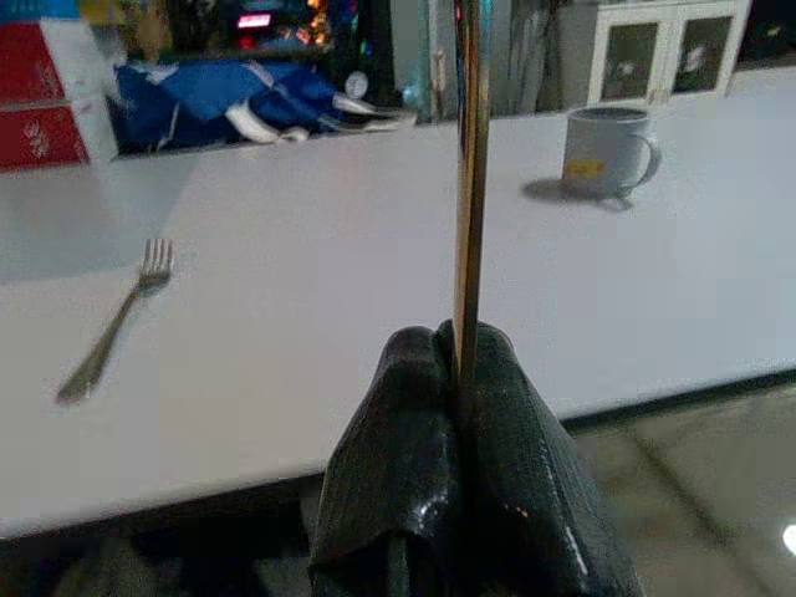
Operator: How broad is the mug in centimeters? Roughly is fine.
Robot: 9 cm
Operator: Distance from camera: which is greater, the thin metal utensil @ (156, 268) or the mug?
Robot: the mug
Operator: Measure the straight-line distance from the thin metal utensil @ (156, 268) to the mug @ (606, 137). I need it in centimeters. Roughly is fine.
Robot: 43 cm
